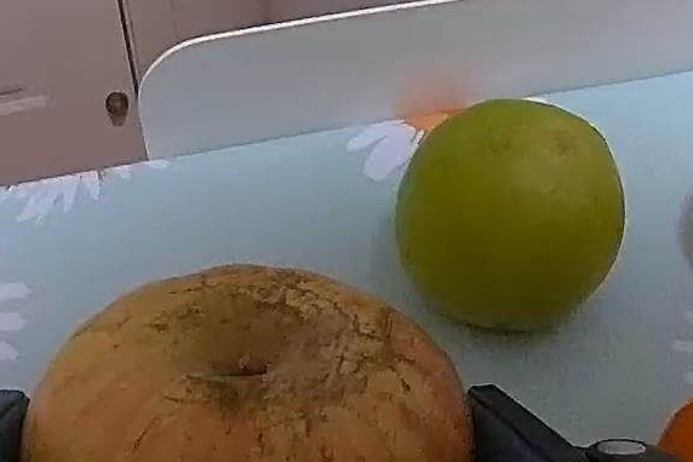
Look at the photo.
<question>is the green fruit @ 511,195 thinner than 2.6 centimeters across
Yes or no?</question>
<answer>No</answer>
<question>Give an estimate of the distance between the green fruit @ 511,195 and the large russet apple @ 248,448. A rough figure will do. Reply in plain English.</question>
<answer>Best guess: 9 centimeters.</answer>
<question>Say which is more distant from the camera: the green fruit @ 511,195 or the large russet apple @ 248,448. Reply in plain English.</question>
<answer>the green fruit</answer>
